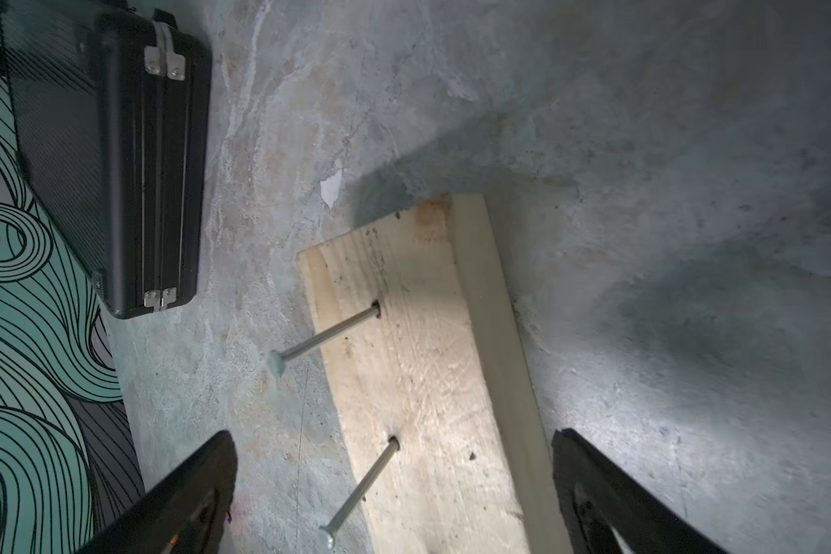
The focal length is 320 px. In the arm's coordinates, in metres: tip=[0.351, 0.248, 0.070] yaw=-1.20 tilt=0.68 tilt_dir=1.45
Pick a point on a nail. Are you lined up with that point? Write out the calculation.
Nail: at (361, 488)
Where the gripper would land if lowered vertically: (430, 408)
Gap right in the picture ≈ -0.019 m
Gap up in the picture ≈ -0.030 m
Picture right, in the arm's axes = (cos(yaw), sin(yaw)) = (cos(-1.20), sin(-1.20)) = (0.362, -0.932)
Picture up, in the arm's axes = (-sin(yaw), cos(yaw)) = (0.932, 0.362)
Move = gap right × picture right + gap up × picture up = -0.019 × (0.362, -0.932) + (-0.030) × (0.932, 0.362) = (-0.035, 0.007) m
New position = tip + move = (0.351, 0.248) + (-0.035, 0.007) = (0.316, 0.255) m
Length of the move = √((-0.035)² + 0.007²) = 0.036 m
Lined up (within 0.02 m)? 0.036 ≥ 0.02, so no
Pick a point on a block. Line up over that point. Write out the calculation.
Block: at (432, 380)
Where the gripper would land if lowered vertically: (430, 408)
Gap right in the picture ≈ 0.001 m
Gap up in the picture ≈ 0.010 m
Picture right, in the arm's axes = (cos(yaw), sin(yaw)) = (cos(-1.20), sin(-1.20)) = (0.362, -0.932)
Picture up, in the arm's axes = (-sin(yaw), cos(yaw)) = (0.932, 0.362)
Move = gap right × picture right + gap up × picture up = 0.001 × (0.362, -0.932) + 0.010 × (0.932, 0.362) = (0.010, 0.003) m
New position = tip + move = (0.351, 0.248) + (0.010, 0.003) = (0.361, 0.251) m
Length of the move = √(0.010² + 0.003²) = 0.010 m
Lined up before moving (within 0.02 m)? 0.010 < 0.02, so yes
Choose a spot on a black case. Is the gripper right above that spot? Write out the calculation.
Black case: at (114, 152)
Where the gripper would land if lowered vertically: (430, 408)
Gap right in the picture ≈ -0.226 m
Gap up in the picture ≈ 0.102 m
Picture right, in the arm's axes = (cos(yaw), sin(yaw)) = (cos(-1.20), sin(-1.20)) = (0.362, -0.932)
Picture up, in the arm's axes = (-sin(yaw), cos(yaw)) = (0.932, 0.362)
Move = gap right × picture right + gap up × picture up = -0.226 × (0.362, -0.932) + 0.102 × (0.932, 0.362) = (0.013, 0.248) m
New position = tip + move = (0.351, 0.248) + (0.013, 0.248) = (0.364, 0.496) m
Length of the move = √(0.013² + 0.248²) = 0.248 m
Lined up (within 0.02 m)? 0.248 ≥ 0.02, so no
